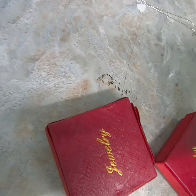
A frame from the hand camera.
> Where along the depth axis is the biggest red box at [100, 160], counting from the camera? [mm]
The biggest red box at [100, 160] sits about 162 mm away.
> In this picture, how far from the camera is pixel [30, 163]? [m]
Roughly 0.181 m.
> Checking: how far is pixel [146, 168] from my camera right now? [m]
0.172 m, roughly.
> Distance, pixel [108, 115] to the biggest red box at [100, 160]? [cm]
Close to 4.0 cm.
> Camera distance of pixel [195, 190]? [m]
Estimated at 0.185 m.
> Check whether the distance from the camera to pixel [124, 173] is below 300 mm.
Yes.
